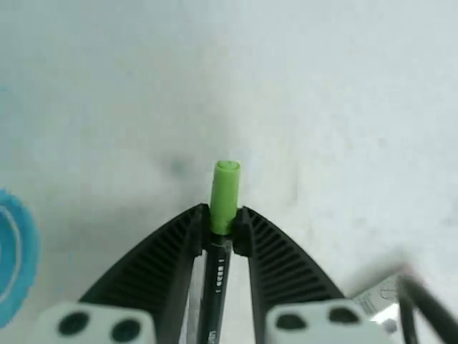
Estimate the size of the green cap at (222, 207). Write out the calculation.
True span ≈ 3.0 cm
Edges: (220, 234), (228, 161)
Span in the image = √((228 - 220)² + (234 - 161)²) = 73 px
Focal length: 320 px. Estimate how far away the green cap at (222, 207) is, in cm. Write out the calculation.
Distance from the camera = focal length × true span / span in the image = 320 × 3.0 / 73 = 13.2 cm
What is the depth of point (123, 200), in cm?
16.2
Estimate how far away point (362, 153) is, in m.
0.15
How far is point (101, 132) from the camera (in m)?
0.15
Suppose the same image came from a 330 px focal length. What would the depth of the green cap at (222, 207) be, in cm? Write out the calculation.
Distance from the camera = focal length × true span / span in the image = 330 × 3.0 / 73 = 13.6 cm
